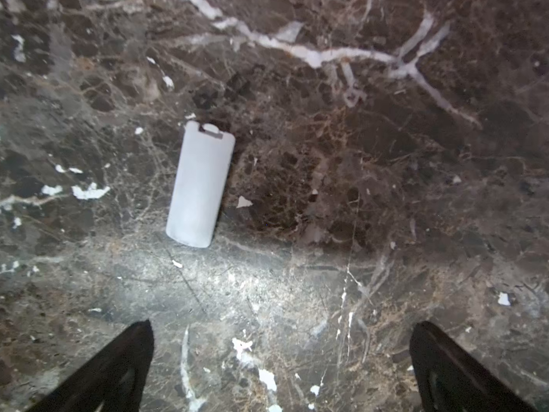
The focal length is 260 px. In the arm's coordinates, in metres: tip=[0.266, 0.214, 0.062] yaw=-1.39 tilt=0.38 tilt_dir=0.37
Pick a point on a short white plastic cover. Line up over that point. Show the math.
Short white plastic cover: at (201, 184)
Where the gripper would land: (284, 274)
Error right in the picture ≈ -0.041 m
Error up in the picture ≈ 0.048 m
Picture right, in the arm's axes = (cos(yaw), sin(yaw)) = (cos(-1.39), sin(-1.39)) = (0.180, -0.984)
Picture up, in the arm's axes = (-sin(yaw), cos(yaw)) = (0.984, 0.180)
Move = error right × picture right + error up × picture up = -0.041 × (0.180, -0.984) + 0.048 × (0.984, 0.180) = (0.040, 0.049) m
Goal = tip + move = (0.266, 0.214) + (0.040, 0.049) = (0.306, 0.263) m
Distance to move = √(0.040² + 0.049²) = 0.063 m
Already lined up (within 0.02 m)? 0.063 ≥ 0.02, so no
